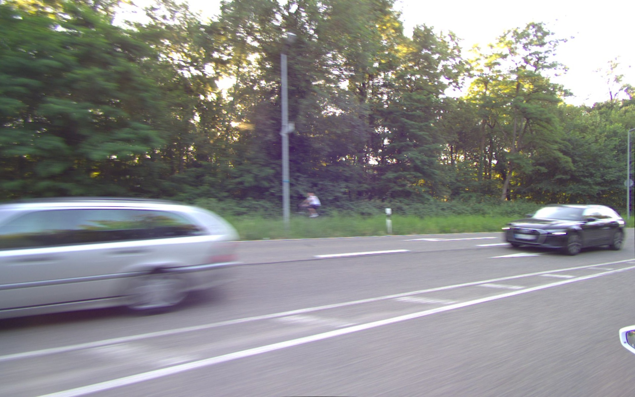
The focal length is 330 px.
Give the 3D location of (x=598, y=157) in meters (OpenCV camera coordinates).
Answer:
(28.15, -4.17, 32.88)

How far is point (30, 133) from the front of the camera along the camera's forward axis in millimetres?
12376

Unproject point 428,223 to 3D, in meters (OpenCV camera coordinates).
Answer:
(5.12, 1.04, 15.38)

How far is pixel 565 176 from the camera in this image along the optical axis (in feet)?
108

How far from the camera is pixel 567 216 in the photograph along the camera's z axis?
10412 millimetres

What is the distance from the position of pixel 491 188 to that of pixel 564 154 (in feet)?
26.5

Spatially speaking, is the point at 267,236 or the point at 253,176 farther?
the point at 253,176

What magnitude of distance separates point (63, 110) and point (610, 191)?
148 feet

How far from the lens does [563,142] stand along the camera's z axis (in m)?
31.2

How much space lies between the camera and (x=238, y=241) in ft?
15.2

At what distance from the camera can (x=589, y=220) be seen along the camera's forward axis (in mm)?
10242

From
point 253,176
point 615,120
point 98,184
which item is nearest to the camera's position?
point 98,184

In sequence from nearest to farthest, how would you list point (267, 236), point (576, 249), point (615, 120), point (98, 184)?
point (267, 236) < point (576, 249) < point (98, 184) < point (615, 120)

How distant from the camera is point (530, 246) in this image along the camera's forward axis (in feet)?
33.9

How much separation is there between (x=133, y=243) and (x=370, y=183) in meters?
24.1

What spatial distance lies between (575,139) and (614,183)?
16.9 feet

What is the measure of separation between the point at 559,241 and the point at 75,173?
60.1 ft

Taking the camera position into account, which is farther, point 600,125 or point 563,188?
point 600,125

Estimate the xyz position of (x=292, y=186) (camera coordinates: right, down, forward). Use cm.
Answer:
(-156, -80, 1892)

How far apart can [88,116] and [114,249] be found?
12.4 m

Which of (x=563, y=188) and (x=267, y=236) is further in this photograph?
(x=563, y=188)

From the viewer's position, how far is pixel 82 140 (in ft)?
51.6

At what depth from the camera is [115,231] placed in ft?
13.0
